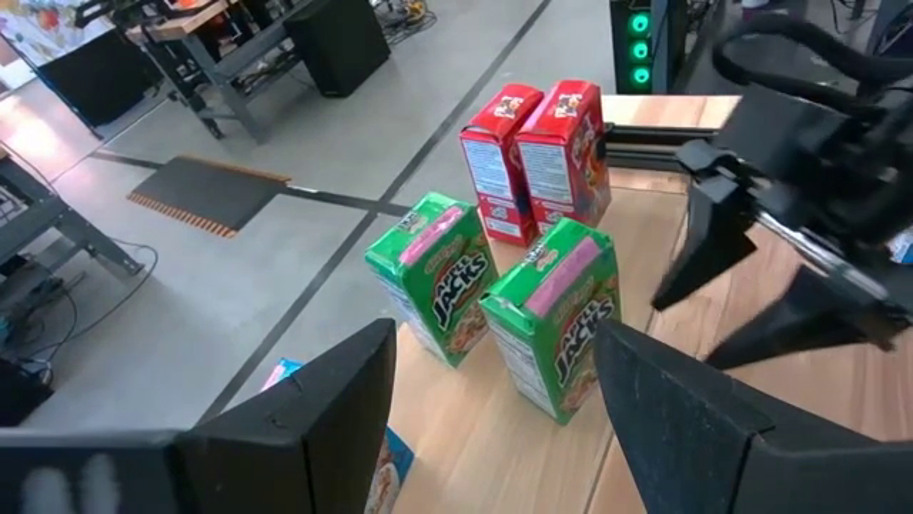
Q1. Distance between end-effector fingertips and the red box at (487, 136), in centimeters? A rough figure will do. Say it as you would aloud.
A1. twenty-seven centimetres

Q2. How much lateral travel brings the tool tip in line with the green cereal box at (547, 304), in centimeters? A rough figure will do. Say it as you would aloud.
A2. four centimetres right

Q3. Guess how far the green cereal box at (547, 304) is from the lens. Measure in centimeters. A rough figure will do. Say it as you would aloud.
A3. twenty-five centimetres

